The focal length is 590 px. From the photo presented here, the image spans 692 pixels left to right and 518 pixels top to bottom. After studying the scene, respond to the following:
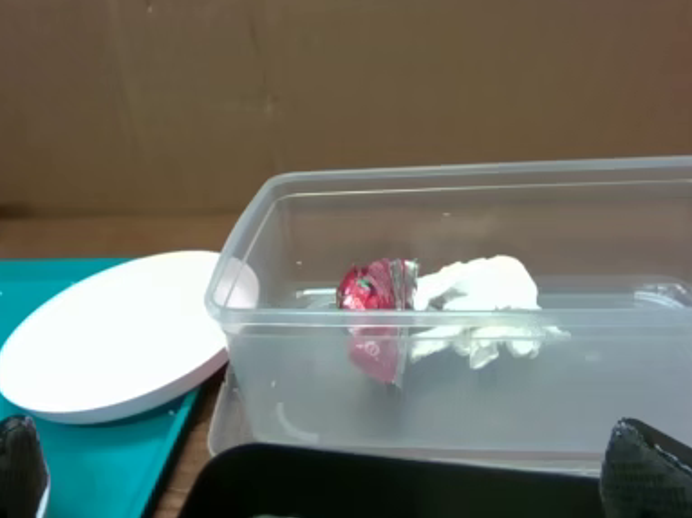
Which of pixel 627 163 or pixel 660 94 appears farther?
pixel 660 94

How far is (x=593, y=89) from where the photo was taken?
1.802 feet

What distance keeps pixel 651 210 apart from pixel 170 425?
35.2 centimetres

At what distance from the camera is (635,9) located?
0.512 metres

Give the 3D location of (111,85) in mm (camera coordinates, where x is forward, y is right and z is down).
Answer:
(596, -247, -182)

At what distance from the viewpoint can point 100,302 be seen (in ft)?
1.518

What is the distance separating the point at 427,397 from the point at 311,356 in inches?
2.43

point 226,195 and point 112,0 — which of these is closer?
point 112,0

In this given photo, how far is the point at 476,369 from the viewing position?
0.925 ft

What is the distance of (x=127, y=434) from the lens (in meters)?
0.355

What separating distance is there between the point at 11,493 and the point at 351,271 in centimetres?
36.6

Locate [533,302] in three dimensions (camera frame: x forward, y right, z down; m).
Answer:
(0.378, 0.118, 0.027)

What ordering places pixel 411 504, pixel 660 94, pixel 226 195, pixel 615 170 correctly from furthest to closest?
pixel 226 195
pixel 660 94
pixel 615 170
pixel 411 504

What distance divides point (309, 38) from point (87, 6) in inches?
8.84

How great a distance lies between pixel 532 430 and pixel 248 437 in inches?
6.10

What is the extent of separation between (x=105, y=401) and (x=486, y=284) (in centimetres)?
25.0

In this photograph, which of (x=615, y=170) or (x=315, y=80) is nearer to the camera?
(x=615, y=170)

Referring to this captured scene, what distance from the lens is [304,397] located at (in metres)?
0.308

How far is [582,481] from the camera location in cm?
25.6

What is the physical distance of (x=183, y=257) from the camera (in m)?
0.484

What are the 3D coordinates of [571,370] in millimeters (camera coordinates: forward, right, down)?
(277, 104, 52)

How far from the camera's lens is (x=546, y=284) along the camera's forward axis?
45.2cm

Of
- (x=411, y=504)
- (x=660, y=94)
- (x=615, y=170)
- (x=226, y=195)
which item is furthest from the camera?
(x=226, y=195)
